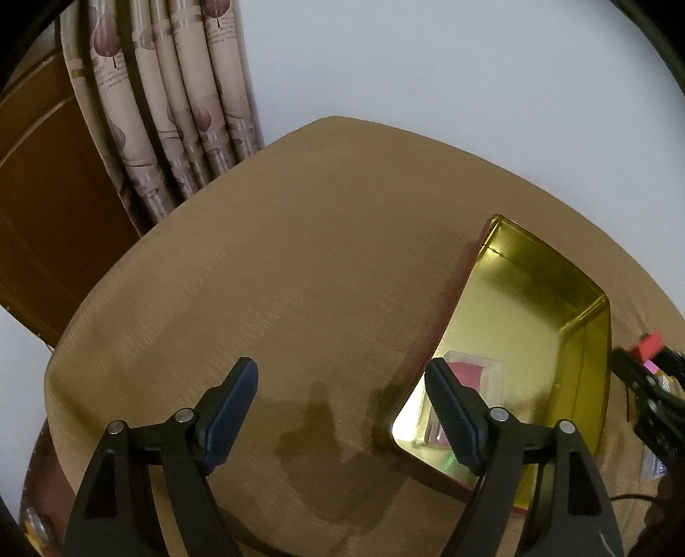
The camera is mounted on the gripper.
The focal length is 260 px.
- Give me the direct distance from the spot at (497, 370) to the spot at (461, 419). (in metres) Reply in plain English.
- The distance of the spot at (497, 370) from the spot at (461, 419) is about 0.151 metres.
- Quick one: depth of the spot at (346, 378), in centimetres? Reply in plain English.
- The distance between the lens and the spot at (346, 378) is 19.8 centimetres.
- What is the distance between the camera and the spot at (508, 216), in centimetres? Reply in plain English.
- The camera sees the spot at (508, 216) at a depth of 32.1 centimetres.
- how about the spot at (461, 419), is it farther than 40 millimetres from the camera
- Yes.
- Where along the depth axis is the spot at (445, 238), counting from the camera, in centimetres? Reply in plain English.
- From the viewpoint of this photo, the spot at (445, 238) is 28.7 centimetres away.
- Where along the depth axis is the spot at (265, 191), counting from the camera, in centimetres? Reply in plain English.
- The camera sees the spot at (265, 191) at a depth of 33.8 centimetres.
